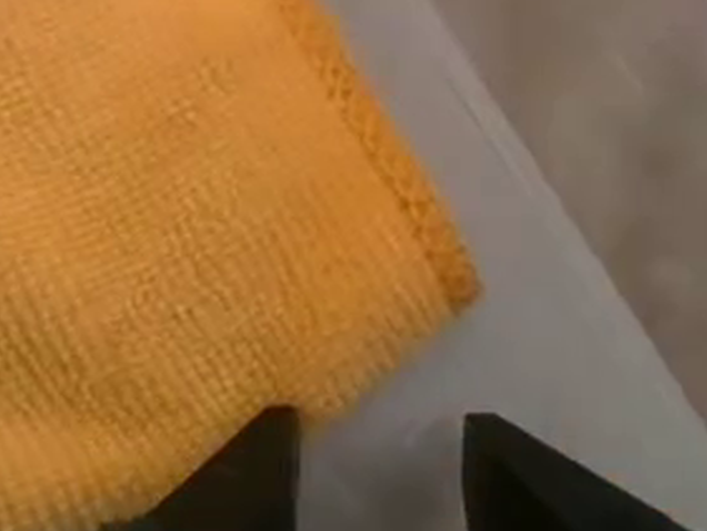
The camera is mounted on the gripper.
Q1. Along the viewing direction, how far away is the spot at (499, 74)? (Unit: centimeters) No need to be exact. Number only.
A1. 13

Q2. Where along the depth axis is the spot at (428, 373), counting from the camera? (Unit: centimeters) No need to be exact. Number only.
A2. 12

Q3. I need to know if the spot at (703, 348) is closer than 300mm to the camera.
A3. Yes.

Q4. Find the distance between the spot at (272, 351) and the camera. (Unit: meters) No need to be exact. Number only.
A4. 0.11

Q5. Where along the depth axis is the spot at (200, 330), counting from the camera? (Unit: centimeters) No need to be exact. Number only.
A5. 11

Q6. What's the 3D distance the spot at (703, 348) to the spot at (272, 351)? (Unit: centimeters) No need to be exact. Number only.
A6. 7

